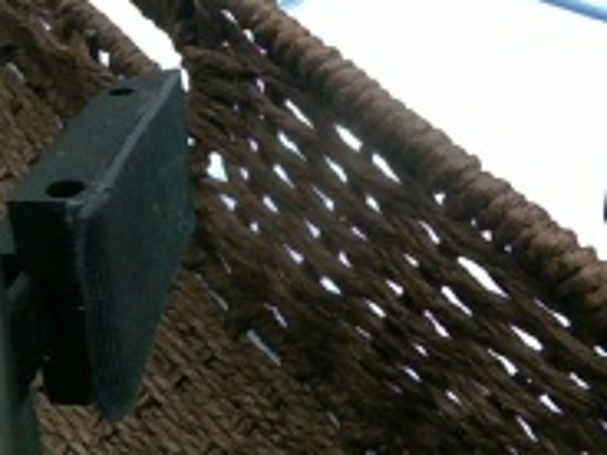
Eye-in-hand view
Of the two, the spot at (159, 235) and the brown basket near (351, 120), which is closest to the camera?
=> The spot at (159, 235).
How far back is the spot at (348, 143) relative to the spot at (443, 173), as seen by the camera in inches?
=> 0.8 in.
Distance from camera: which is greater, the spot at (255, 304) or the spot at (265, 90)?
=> The spot at (255, 304).
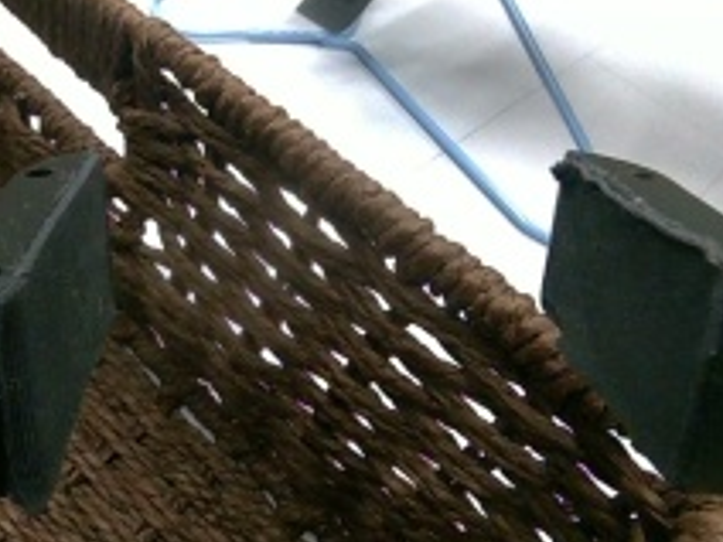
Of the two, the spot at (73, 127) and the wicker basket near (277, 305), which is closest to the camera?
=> The wicker basket near (277, 305).
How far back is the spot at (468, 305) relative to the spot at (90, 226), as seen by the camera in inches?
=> 1.3 in.
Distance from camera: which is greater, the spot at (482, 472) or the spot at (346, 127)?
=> The spot at (346, 127).
